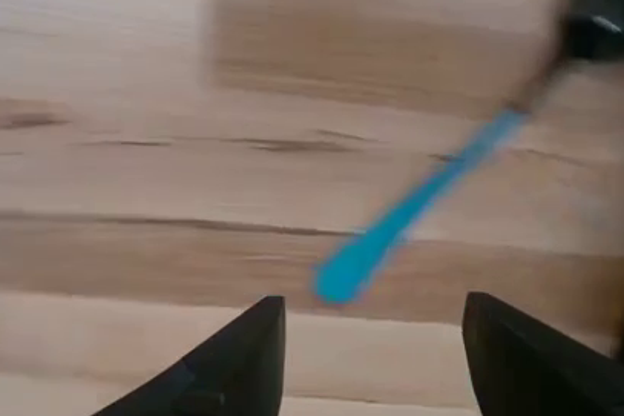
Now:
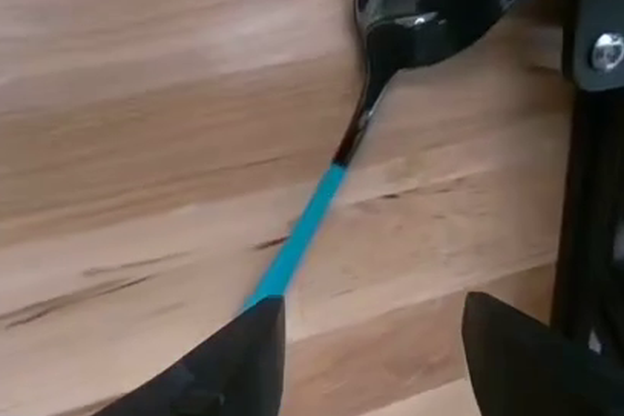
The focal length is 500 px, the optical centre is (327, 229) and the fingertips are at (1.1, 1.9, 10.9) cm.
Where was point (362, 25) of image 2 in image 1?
[571, 16]
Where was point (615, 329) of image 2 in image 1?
out of view
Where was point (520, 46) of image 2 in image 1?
out of view
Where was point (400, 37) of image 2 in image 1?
[591, 35]
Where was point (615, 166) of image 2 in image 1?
out of view
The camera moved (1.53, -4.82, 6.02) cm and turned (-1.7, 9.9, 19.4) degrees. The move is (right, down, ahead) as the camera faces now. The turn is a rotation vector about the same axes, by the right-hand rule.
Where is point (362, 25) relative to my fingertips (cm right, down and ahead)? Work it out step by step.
Match in image 1: (571, 16)
Lens distortion: small
Corrected for the turn = (571, 16) rotated by (1.7, -9.9, -19.4) degrees = (394, -42)
Shift in y = -42 - 25 = -67 px
Pixels from centre = -42 - 229 = -271 px
Depth = (focal length * move down - pixels from centre * move ahead) / shift = (500 * (-4.82) - (-271) * 6.02) / (-67) = (-2410 - (-1631.42)) / (-67) = -778.58 / (-67) = 11.6 cm
Right of the camera = (x - centre x) * depth / focal length = (362 - 327) * 11.6 / 500 = 0.8 cm
Down from the camera = (y - centre y) * depth / focal length = (25 - 229) * 11.6 / 500 = -4.7 cm
From the fingertips = (right, down, depth) - fingertips = (0.8, -4.7, 11.6) - (1.1, 1.9, 10.9) = (-0.3, -6.6, 0.7) cm
Is that point where the fingertips would close? no
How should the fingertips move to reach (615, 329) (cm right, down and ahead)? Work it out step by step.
Match in image 1: out of view, so can't triangulate
Estimated depth ~ 17.3 cm
Right of the camera = (x - centre x) * depth / focal length = (615 - 327) * 17.3 / 500 = 10.0 cm
Down from the camera = (y - centre y) * depth / focal length = (329 - 229) * 17.3 / 500 = 3.5 cm
From the fingertips = (right, down, depth) - fingertips = (10.0, 3.5, 17.3) - (1.1, 1.9, 10.9) = (8.9, 1.6, 6.4) cm
Is that point where the fingertips would close? no
